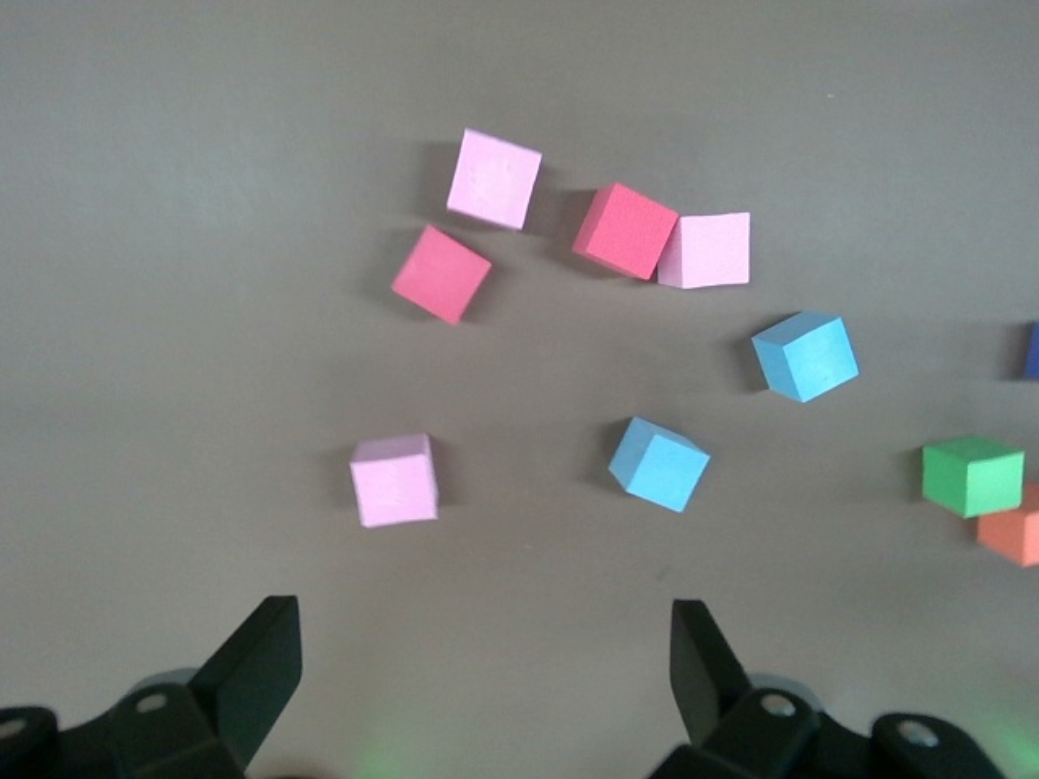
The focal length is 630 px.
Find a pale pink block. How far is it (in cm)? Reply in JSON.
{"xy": [392, 469], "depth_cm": 53.6}
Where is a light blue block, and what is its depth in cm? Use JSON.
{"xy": [806, 356], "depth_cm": 56.1}
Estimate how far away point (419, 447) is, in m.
0.560
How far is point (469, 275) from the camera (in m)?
0.510
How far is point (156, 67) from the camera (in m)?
0.496
